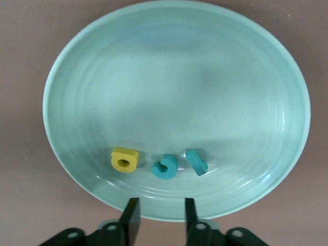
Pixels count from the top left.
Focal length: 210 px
**Does the end effector need a leftward or rightward shift to align with the round pale mint-green plate at <178, 63>?**
right

**Up or down from the gripper's aim in the wrist cam: how far to the round pale mint-green plate at <178, 63>, in inches?**
up: 4.4

**How far from the camera would you say the round pale mint-green plate at <178, 63> is, in inches? Number only.**
5.8

